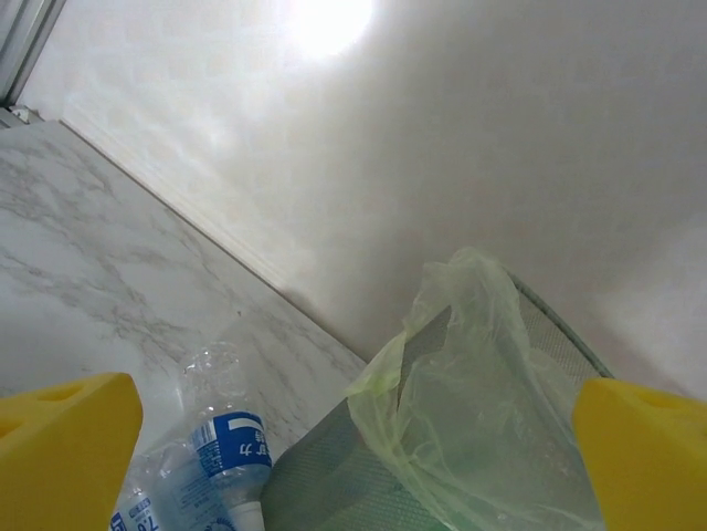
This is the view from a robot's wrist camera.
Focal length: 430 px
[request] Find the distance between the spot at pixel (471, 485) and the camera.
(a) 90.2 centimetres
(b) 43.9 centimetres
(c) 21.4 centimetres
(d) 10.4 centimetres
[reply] (c) 21.4 centimetres
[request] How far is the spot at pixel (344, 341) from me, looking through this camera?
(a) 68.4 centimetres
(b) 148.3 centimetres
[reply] (a) 68.4 centimetres
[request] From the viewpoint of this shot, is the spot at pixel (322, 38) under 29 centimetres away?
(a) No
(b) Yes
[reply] (a) No
